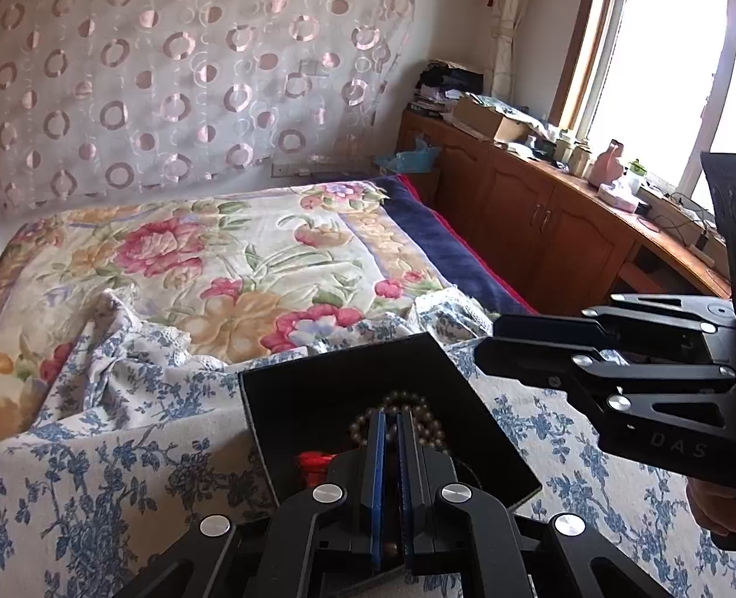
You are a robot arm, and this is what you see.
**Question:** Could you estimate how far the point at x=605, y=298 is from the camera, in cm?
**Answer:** 112.5 centimetres

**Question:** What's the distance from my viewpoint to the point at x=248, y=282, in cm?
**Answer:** 79.7 centimetres

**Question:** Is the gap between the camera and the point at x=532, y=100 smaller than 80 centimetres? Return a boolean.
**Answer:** False

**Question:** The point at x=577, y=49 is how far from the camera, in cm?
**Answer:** 127.9 centimetres

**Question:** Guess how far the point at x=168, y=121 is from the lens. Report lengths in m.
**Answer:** 1.426 metres

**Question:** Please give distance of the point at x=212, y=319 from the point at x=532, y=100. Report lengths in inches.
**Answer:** 74.8 inches

